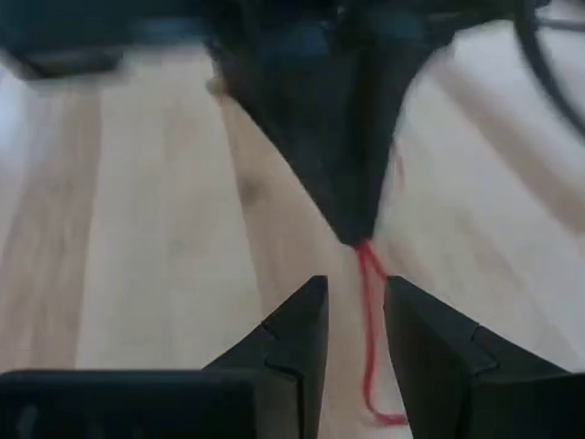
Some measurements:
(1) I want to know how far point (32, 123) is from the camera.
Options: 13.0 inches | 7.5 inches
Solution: 13.0 inches
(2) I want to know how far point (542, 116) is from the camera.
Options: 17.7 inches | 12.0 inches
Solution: 12.0 inches
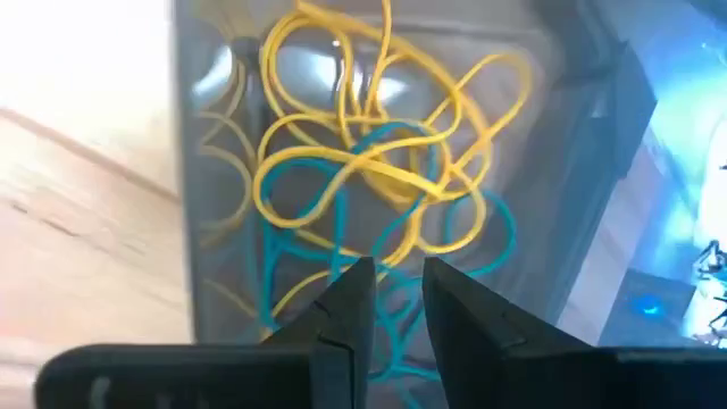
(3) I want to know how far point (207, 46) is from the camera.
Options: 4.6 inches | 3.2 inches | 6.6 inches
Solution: 4.6 inches
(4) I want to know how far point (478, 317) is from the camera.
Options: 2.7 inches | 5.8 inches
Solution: 2.7 inches
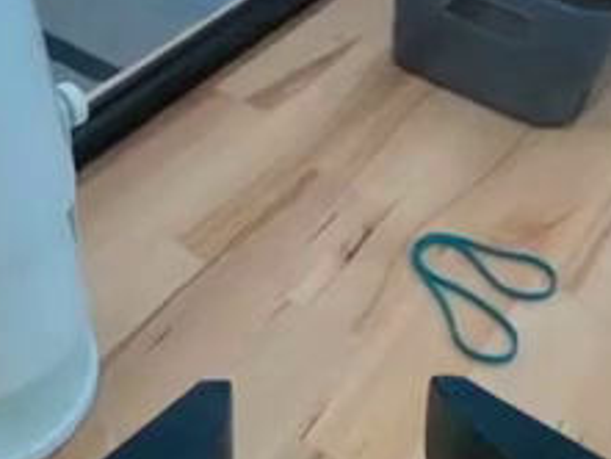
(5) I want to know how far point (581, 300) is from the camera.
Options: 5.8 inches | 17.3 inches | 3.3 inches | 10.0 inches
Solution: 17.3 inches
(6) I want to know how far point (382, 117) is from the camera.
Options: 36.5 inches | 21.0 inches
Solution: 21.0 inches
